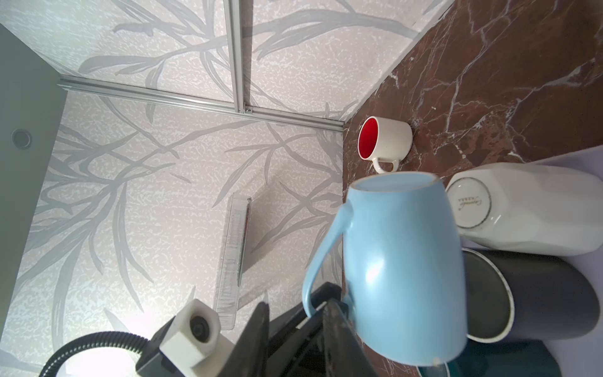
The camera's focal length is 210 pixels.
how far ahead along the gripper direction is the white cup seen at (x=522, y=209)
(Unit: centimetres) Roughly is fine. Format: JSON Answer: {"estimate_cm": 8}
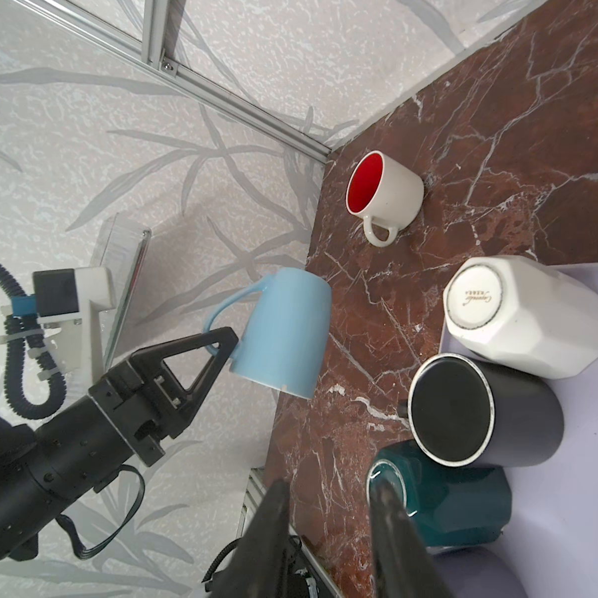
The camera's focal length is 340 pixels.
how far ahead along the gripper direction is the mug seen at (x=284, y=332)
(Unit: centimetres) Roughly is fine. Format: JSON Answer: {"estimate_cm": 19}
